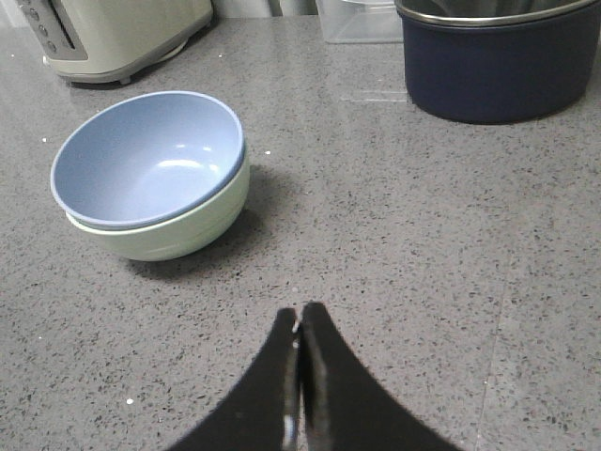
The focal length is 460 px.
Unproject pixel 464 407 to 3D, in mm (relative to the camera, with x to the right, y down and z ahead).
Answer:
(80, 92, 224)

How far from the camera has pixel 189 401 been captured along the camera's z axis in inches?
10.09

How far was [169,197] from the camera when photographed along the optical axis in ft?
1.211

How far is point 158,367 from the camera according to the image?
0.908 ft

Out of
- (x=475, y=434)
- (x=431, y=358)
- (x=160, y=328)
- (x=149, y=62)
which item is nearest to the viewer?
(x=475, y=434)

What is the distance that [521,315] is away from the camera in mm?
254

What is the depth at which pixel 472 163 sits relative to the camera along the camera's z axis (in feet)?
1.181

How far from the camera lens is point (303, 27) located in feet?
2.173

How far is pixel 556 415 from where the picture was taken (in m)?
0.213

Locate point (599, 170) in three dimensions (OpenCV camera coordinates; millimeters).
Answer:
(211, -31, 326)

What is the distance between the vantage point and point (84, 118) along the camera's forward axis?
0.573 m

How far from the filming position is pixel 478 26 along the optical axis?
1.128 ft

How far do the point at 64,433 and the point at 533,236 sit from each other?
30.0 cm

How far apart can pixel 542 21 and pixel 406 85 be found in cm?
14.4

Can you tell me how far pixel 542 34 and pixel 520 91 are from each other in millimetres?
45

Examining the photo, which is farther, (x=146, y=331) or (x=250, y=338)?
(x=146, y=331)

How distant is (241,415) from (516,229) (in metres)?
0.277

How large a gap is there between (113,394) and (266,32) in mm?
555

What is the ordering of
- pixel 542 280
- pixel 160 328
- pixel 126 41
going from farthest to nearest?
pixel 126 41, pixel 160 328, pixel 542 280

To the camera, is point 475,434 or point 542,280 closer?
point 475,434

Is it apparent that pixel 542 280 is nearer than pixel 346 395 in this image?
No

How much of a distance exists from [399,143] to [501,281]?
0.543 ft

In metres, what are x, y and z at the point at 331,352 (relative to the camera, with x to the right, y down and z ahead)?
(0.006, 0.026, 0.088)
